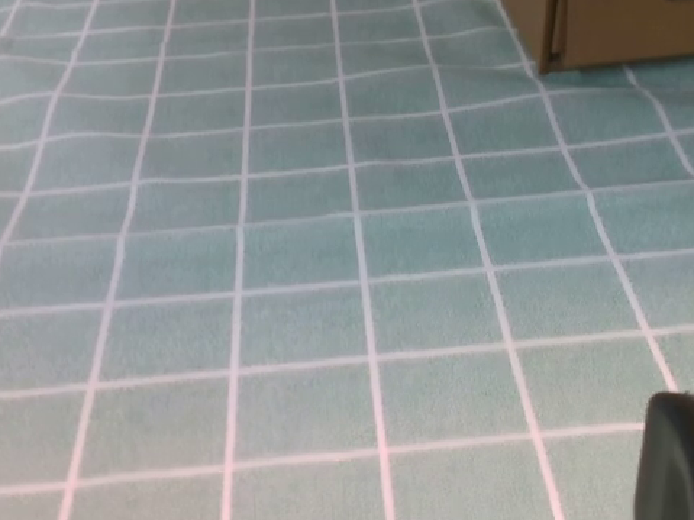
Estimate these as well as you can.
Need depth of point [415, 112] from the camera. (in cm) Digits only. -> 41.9
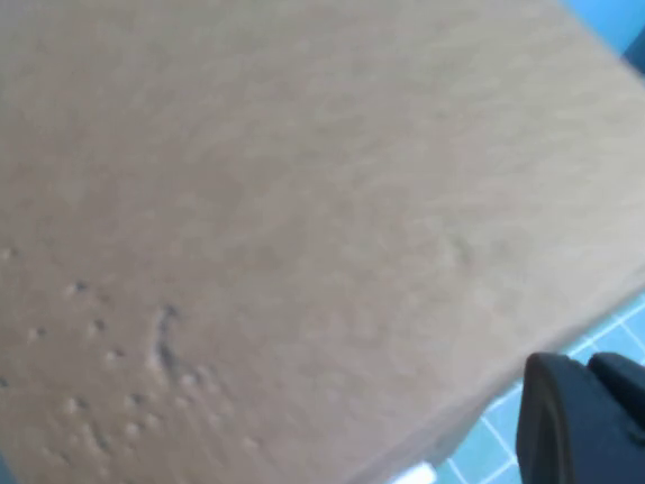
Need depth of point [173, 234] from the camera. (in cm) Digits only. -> 17.1
